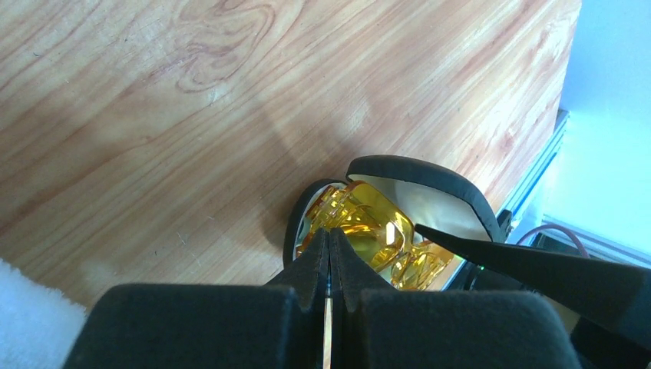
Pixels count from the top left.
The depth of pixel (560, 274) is 12 cm.
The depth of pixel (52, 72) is 9 cm.
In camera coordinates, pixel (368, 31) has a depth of 16 cm.
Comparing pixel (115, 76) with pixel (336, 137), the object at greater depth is pixel (336, 137).
